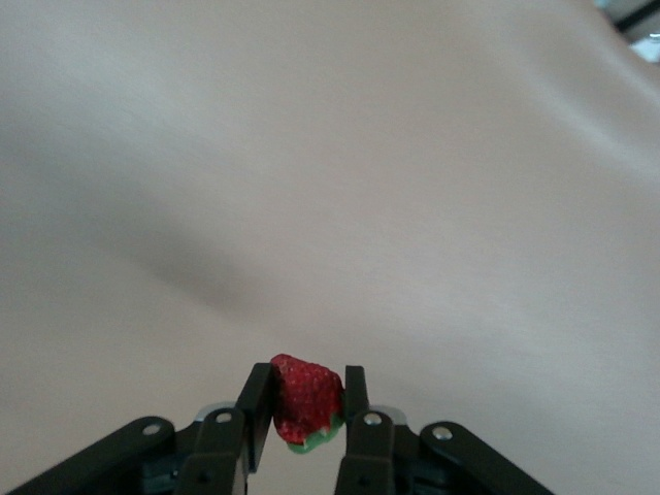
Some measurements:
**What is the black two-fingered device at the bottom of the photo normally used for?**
It is used for gripping and holding objects.

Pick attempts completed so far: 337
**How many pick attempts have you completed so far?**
337 pick attempts

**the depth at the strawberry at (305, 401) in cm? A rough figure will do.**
14

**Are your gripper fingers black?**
Yes, they are black.

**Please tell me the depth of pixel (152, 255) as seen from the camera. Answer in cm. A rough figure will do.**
28

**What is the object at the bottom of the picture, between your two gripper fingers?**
A strawberry

